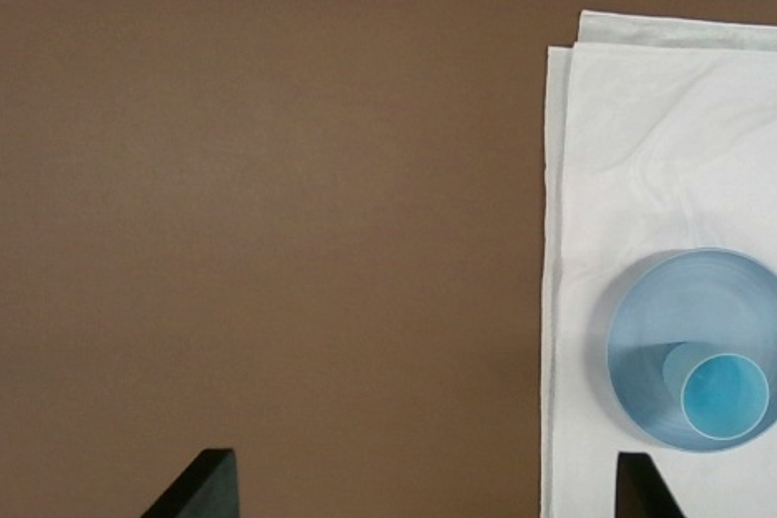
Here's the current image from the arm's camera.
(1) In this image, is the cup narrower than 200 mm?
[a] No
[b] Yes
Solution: [b] Yes
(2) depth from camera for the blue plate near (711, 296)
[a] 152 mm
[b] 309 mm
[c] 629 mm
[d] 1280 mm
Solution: [c] 629 mm
